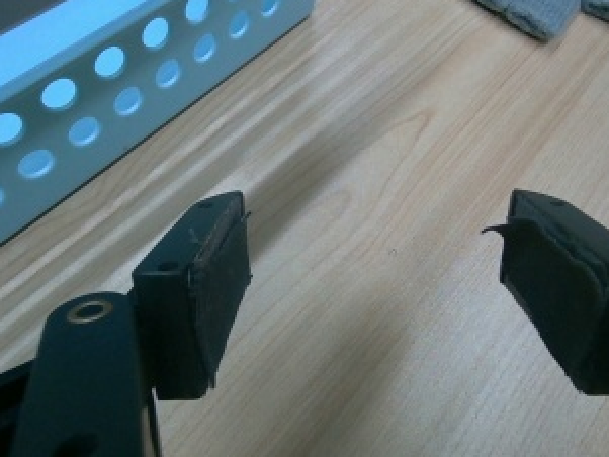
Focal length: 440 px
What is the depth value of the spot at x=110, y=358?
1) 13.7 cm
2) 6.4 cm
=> 2
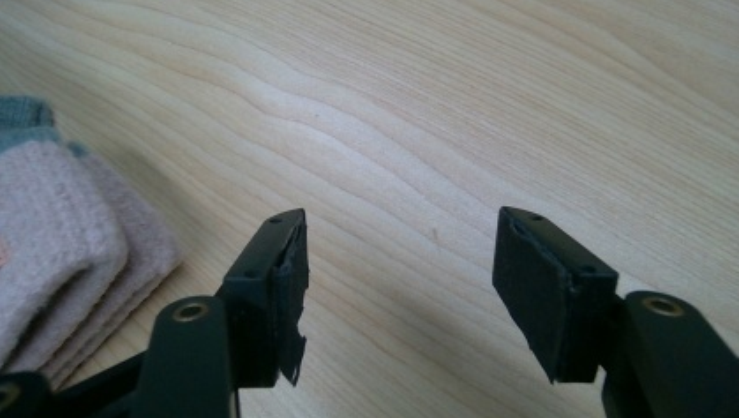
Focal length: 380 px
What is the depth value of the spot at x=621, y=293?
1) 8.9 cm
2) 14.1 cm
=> 2
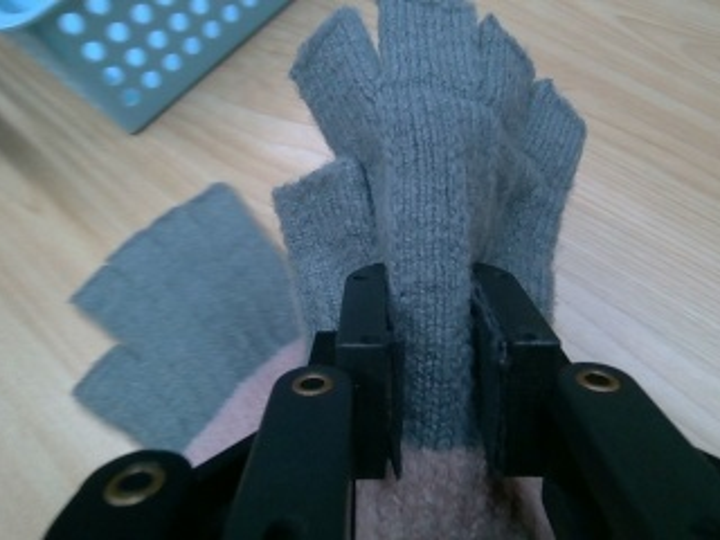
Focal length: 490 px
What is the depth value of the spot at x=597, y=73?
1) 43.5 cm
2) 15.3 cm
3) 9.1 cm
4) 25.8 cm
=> 4
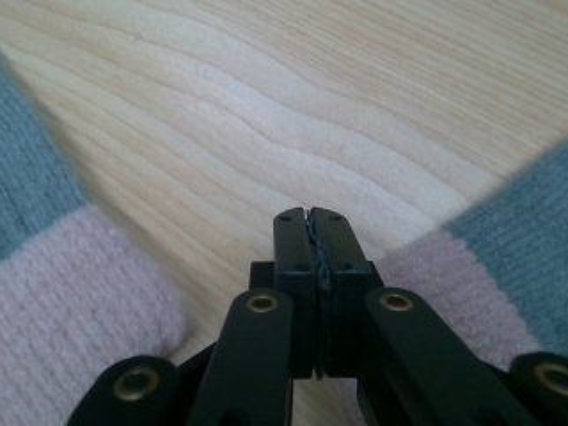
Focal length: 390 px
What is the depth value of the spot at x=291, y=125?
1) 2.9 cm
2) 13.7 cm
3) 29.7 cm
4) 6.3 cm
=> 2
